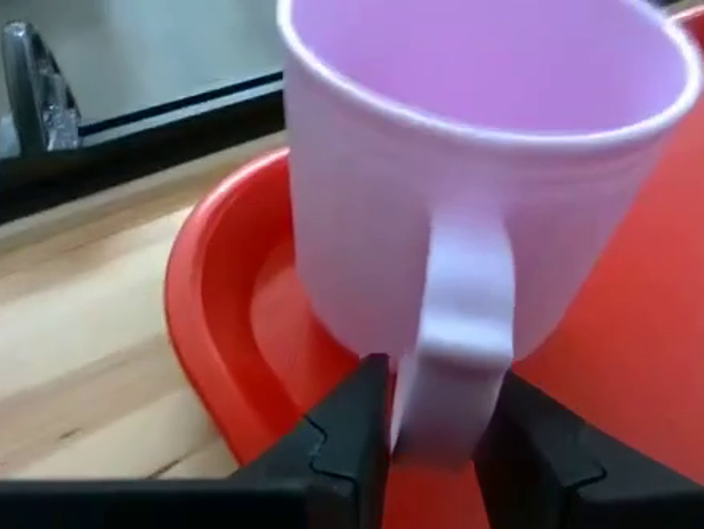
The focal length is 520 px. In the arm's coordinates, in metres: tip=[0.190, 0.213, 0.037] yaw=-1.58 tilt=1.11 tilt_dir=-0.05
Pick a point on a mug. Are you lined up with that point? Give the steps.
Mug: at (486, 112)
Where the gripper would land if lowered straight down: (435, 382)
Error right in the image ≈ 0.017 m
Error up in the image ≈ 0.081 m
Image right, in the arm's axes = (cos(yaw), sin(yaw)) = (cos(-1.58), sin(-1.58)) = (-0.009, -1.000)
Image up, in the arm's axes = (-sin(yaw), cos(yaw)) = (1.000, -0.009)
Move = error right × image right + error up × image up = 0.017 × (-0.009, -1.000) + 0.081 × (1.000, -0.009) = (0.081, -0.018) m
New position = tip + move = (0.190, 0.213) + (0.081, -0.018) = (0.271, 0.195) m
Distance to move = √(0.081² + (-0.018)²) = 0.083 m
Lined up (within 0.02 m)? 0.083 ≥ 0.02, so no
